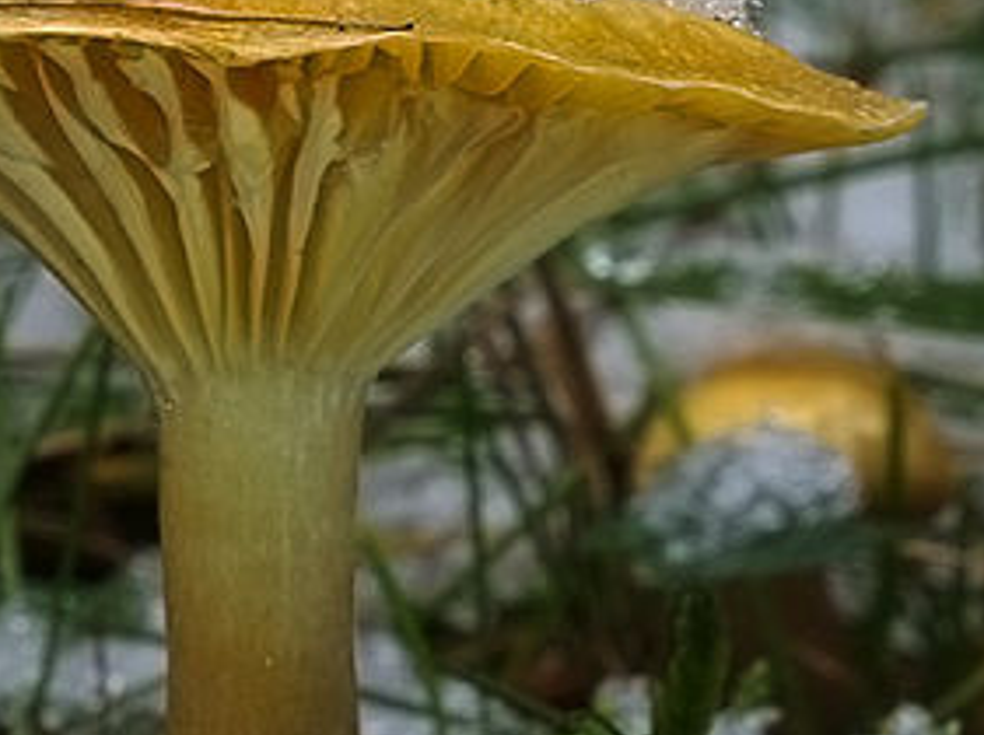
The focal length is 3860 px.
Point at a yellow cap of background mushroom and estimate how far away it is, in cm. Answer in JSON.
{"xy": [821, 414], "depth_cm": 23.7}
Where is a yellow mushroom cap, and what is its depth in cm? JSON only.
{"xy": [239, 124], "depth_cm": 14.9}
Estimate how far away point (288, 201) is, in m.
0.155
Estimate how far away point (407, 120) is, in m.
0.151
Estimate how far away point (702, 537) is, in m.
0.220
